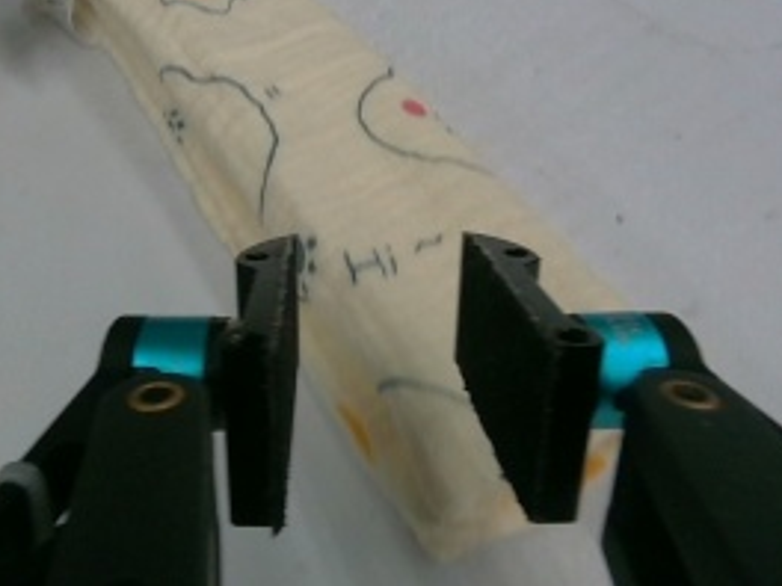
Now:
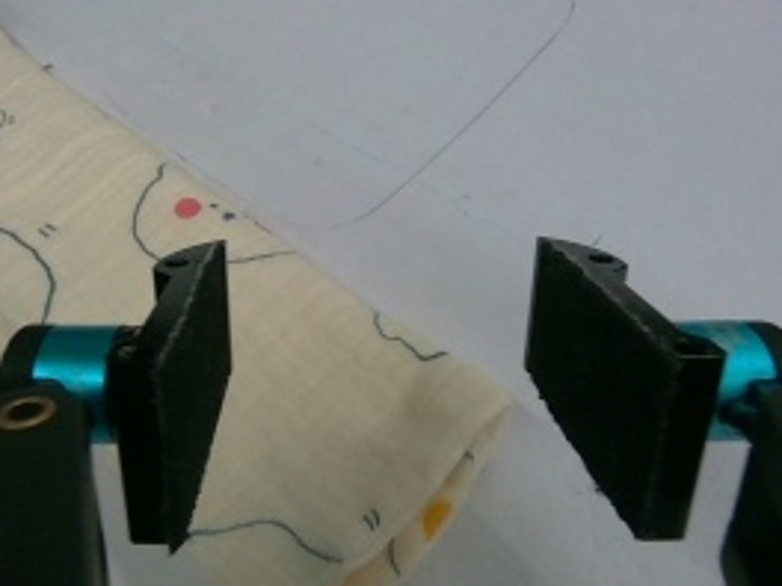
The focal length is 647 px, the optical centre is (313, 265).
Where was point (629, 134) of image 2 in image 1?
out of view
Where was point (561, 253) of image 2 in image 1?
on the gripper
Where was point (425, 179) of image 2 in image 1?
out of view
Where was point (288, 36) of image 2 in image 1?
out of view
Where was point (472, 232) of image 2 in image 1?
out of view
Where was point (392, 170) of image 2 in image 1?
out of view
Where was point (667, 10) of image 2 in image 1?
out of view
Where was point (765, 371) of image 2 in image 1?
on the gripper
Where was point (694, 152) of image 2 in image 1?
out of view
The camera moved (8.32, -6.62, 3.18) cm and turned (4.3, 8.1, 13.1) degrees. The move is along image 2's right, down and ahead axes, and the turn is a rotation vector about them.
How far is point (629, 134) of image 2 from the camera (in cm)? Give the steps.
Match in image 1: out of view, so can't triangulate
Depth by eye ≈ 18.8 cm
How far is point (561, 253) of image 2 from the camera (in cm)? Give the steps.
Match in image 1: it moves with the camera, so can't triangulate
Depth by eye ≈ 9.2 cm
